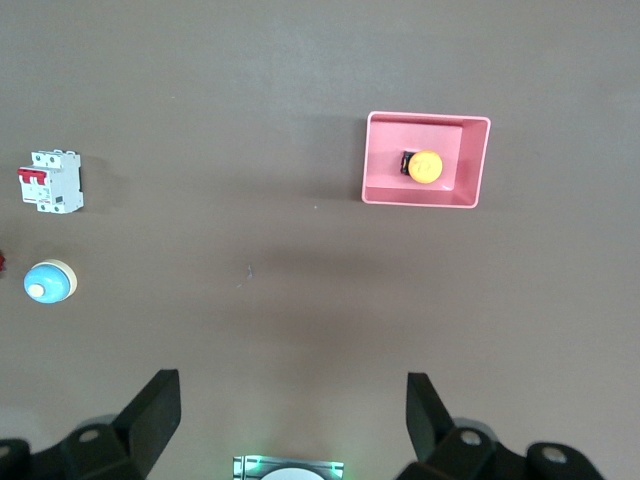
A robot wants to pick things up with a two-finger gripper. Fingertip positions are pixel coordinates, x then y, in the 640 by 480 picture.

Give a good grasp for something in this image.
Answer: [[27, 204], [81, 175]]

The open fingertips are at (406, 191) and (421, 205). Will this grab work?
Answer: No

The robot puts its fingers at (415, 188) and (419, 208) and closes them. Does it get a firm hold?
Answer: Yes

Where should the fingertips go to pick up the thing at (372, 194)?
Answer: [[412, 208], [415, 187]]

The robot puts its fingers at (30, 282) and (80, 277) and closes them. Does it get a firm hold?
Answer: Yes

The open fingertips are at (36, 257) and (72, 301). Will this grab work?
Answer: Yes

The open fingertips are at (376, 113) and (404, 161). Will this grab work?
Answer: No

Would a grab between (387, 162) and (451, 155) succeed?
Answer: Yes

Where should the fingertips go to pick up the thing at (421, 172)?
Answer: [[409, 186], [431, 141]]

